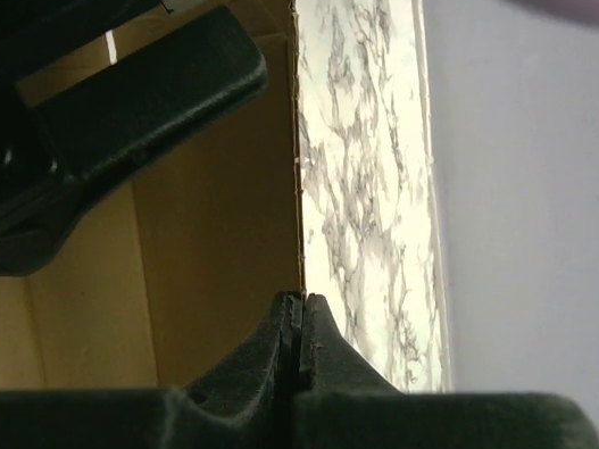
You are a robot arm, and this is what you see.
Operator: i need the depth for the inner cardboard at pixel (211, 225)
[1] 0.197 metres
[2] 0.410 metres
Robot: [1] 0.197 metres
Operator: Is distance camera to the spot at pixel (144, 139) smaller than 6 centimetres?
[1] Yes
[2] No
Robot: [2] No
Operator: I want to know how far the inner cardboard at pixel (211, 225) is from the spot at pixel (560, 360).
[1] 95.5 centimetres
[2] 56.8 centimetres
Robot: [2] 56.8 centimetres
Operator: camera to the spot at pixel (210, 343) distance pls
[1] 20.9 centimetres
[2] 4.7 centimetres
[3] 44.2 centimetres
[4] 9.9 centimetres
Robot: [1] 20.9 centimetres
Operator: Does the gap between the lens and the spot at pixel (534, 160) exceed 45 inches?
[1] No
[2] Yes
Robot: [1] No
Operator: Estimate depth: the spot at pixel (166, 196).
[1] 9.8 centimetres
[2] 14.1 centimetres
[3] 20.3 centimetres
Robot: [3] 20.3 centimetres
